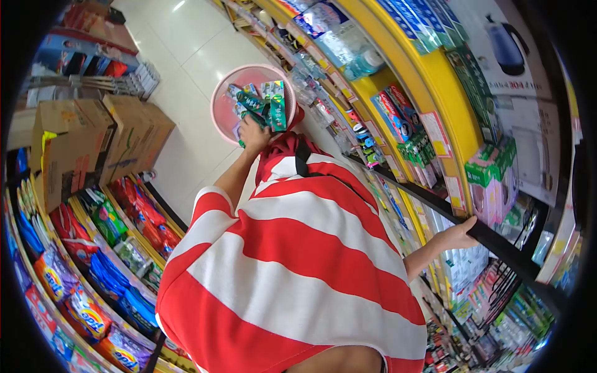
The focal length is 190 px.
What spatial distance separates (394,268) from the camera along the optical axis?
23.1cm

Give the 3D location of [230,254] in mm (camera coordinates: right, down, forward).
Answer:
(-54, 55, 144)

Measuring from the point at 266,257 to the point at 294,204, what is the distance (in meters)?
0.083

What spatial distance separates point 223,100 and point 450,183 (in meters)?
0.809

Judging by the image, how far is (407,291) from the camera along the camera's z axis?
0.705 feet

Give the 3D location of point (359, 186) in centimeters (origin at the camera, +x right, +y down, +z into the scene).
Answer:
(12.8, -0.2, 38.3)

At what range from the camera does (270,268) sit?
0.502ft

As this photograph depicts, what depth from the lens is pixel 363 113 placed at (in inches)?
19.96

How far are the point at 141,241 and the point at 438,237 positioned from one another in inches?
55.69

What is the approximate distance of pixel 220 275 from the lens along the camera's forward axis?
12.6 cm

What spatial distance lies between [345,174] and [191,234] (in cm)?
30.0

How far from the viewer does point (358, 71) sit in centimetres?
38.0

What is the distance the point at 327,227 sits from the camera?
8.39 inches

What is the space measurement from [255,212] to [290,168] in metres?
0.166

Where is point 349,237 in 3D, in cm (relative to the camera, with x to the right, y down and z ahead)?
(6.4, 6.0, 22.0)

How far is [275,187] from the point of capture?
28.0 cm

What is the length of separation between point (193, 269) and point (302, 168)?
0.270 m

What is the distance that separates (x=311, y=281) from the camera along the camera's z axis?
15.2 cm
